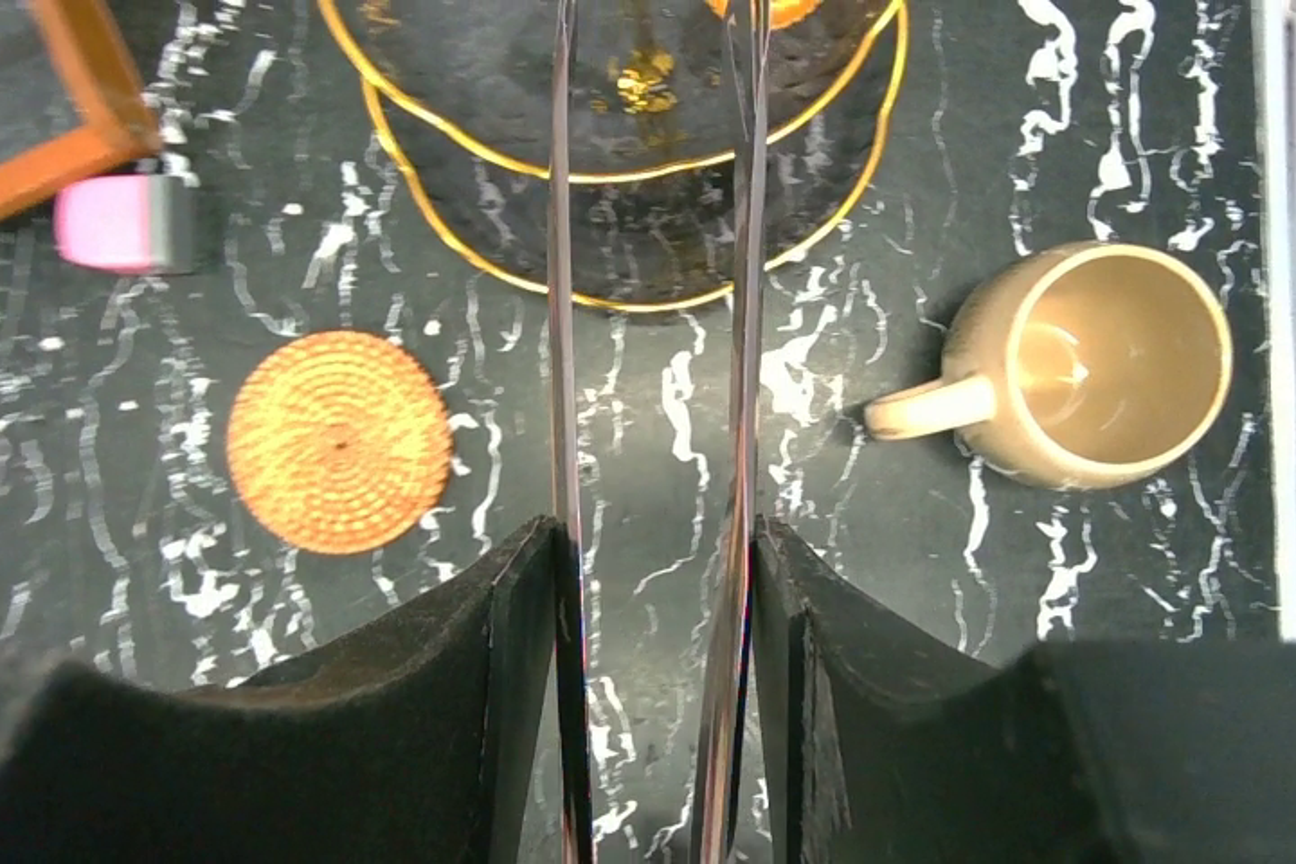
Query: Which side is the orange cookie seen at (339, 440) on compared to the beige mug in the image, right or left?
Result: Left.
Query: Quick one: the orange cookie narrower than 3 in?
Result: Nope.
